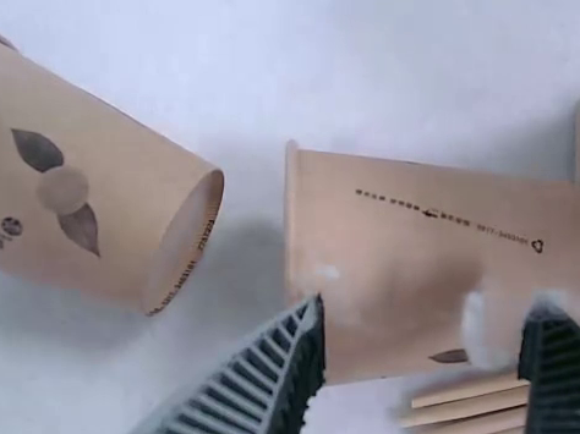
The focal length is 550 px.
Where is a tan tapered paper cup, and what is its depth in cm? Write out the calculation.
Position in the image: (83, 201)
Edges: (3, 270), (105, 103)
Apparent span = √((105 − 3)² + (270 − 103)²) = 196 px
Physical span ≈ 5.5 cm
Distance from the camera = focal length × physical span / apparent span = 550 × 5.5 / 196 = 15.4 cm
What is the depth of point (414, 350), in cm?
14.0
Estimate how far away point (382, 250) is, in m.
0.134
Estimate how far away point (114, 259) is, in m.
0.151
